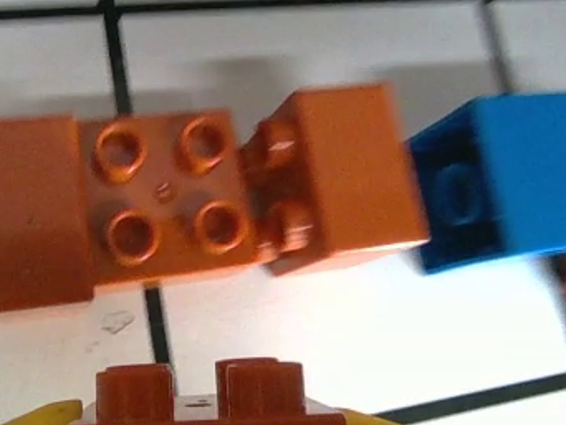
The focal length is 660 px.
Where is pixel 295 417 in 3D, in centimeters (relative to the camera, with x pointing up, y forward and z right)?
(-2.4, 7.8, 0.1)

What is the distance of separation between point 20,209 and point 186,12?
2.85 inches

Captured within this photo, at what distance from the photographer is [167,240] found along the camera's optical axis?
11.6cm

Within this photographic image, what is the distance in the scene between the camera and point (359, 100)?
0.410 ft

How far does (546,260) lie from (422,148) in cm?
4.6

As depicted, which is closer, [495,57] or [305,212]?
[305,212]

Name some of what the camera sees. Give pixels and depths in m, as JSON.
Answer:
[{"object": "loose blue brick", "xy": [537, 194], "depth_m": 0.134}]

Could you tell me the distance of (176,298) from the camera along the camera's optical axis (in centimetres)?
13.6

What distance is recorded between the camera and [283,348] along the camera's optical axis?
14.2 centimetres

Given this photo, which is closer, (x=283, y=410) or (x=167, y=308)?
(x=283, y=410)

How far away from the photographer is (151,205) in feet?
0.383

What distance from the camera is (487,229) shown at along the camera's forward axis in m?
0.138

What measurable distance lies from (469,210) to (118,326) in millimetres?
76

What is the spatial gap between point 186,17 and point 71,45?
2.8 centimetres

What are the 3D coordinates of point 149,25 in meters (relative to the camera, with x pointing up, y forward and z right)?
(0.043, 0.148, -0.031)

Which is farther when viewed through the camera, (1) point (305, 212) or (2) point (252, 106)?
(2) point (252, 106)

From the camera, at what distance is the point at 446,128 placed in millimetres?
143

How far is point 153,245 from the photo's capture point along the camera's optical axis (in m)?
0.112
